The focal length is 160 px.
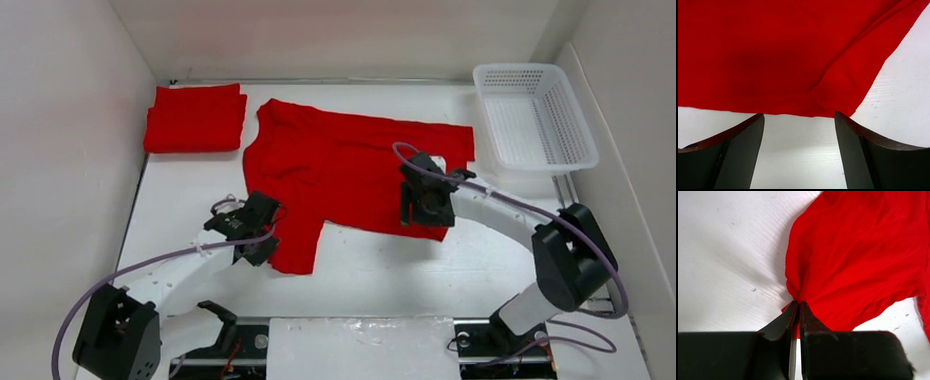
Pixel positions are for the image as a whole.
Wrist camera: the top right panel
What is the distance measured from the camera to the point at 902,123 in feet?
0.647

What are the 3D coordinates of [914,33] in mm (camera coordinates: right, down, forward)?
(104, -59, 147)

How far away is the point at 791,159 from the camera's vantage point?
22.2 cm

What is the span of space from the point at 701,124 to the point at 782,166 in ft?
0.405

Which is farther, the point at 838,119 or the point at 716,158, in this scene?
the point at 838,119

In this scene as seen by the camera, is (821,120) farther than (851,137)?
Yes

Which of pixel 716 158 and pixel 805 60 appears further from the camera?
pixel 805 60

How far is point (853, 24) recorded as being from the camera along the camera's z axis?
141 millimetres

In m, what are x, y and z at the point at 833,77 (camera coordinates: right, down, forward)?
(0.030, -0.019, 0.164)

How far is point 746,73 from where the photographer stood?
160 mm

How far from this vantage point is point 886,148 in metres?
0.063

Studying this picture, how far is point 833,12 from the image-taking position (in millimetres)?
136

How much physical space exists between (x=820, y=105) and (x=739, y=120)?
10.0 cm

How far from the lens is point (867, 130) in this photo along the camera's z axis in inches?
3.82

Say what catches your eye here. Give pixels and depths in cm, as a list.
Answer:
- hem (796, 111): 18.3 cm

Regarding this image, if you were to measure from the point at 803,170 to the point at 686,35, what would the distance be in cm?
22.0

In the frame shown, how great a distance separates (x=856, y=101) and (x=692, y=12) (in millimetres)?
179

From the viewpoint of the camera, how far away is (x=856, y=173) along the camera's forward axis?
0.088 meters
